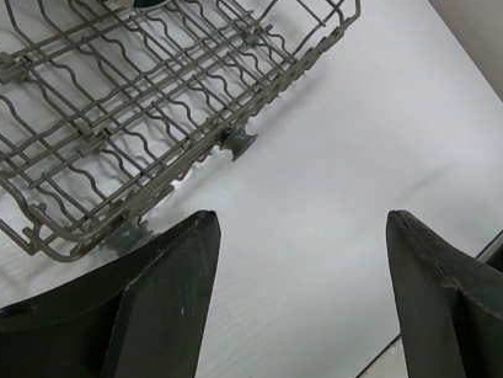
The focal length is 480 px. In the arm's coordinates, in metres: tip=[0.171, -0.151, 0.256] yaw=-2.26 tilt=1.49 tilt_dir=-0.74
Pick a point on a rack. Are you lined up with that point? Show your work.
Rack: at (71, 106)
Spot straight below the gripper: (123, 364)
Gap right in the image ≈ -0.084 m
Gap up in the image ≈ 0.187 m
Image right, in the arm's axes = (cos(yaw), sin(yaw)) = (cos(-2.26), sin(-2.26)) = (-0.636, -0.772)
Image up, in the arm's axes = (-sin(yaw), cos(yaw)) = (0.772, -0.636)
Move = gap right * image right + gap up * image up = -0.084 * (-0.636, -0.772) + 0.187 * (0.772, -0.636) = (0.198, -0.054) m
New position = tip + move = (0.171, -0.151) + (0.198, -0.054) = (0.369, -0.205) m
Distance to move = sqrt(0.198^2 + (-0.054)^2) = 0.205 m
Lined up (within 0.02 m)? 0.205 >= 0.02, so no
